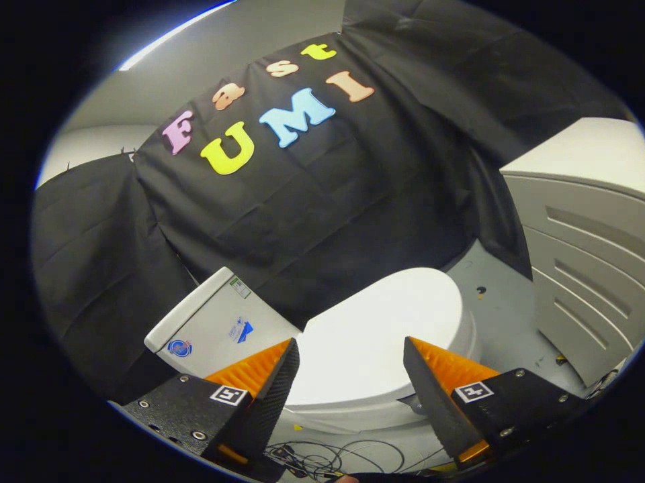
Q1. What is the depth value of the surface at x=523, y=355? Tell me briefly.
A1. 31.4 centimetres from the camera.

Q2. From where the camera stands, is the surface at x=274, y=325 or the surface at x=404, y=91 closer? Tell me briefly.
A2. the surface at x=274, y=325

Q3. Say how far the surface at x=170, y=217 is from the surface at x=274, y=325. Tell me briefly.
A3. approx 105.6 centimetres

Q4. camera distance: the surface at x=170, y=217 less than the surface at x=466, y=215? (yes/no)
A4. No.

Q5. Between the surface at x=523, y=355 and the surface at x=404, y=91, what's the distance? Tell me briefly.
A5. Just about 138.5 centimetres.

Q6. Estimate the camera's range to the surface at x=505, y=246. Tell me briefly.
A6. Maybe 75.1 centimetres.

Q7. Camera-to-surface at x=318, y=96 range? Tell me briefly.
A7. The camera is 96.6 centimetres from the surface at x=318, y=96.

